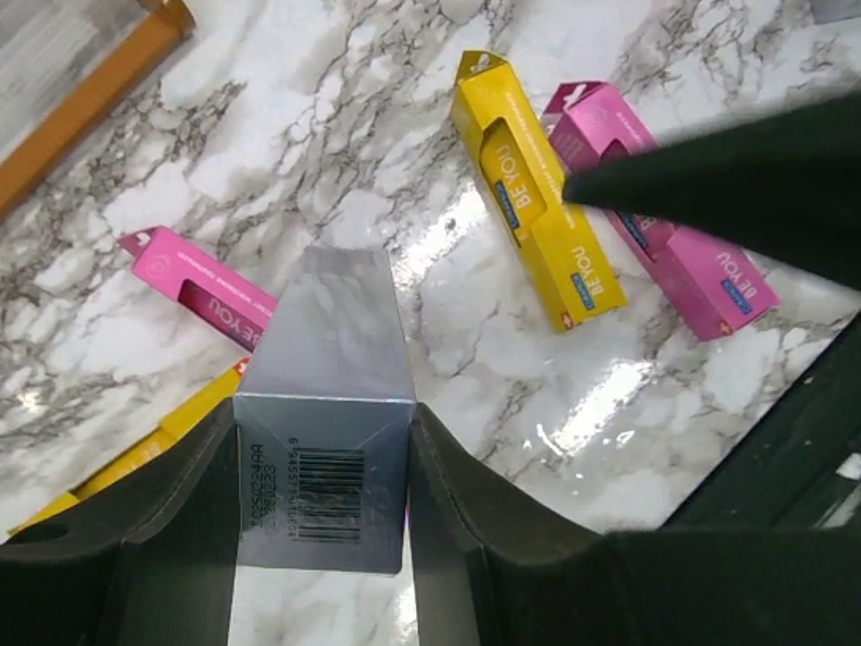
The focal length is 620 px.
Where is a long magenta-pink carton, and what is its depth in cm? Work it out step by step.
Position in the image: (170, 263)
Edge pixels: (180, 303), (212, 256)
Apparent size = sqrt((212 - 180)^2 + (303 - 256)^2) = 57 px
Real size ≈ 3.3 cm
Distance from the camera = focal length * real size / apparent size = 620 * 3.3 / 57 = 35.9 cm
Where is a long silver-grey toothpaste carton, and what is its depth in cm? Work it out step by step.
Position in the image: (325, 398)
Edge pixels: (234, 404), (411, 413)
Apparent size = sqrt((411 - 234)^2 + (413 - 404)^2) = 177 px
Real size ≈ 3.6 cm
Distance from the camera = focal length * real size / apparent size = 620 * 3.6 / 177 = 12.6 cm
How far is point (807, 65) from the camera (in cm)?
39.5
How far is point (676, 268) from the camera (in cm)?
35.3
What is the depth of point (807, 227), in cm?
14.1
